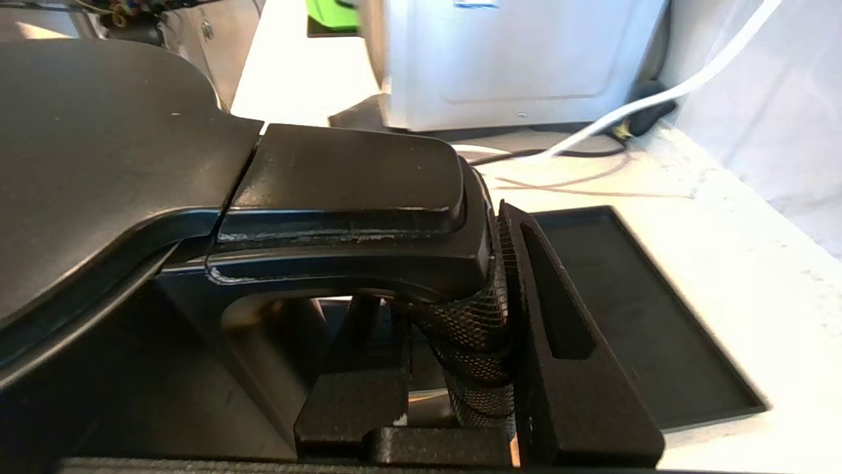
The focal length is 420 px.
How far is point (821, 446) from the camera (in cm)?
31.1
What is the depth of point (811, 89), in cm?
39.5
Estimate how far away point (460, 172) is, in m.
0.096
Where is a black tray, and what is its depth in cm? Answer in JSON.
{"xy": [652, 328], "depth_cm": 37.9}
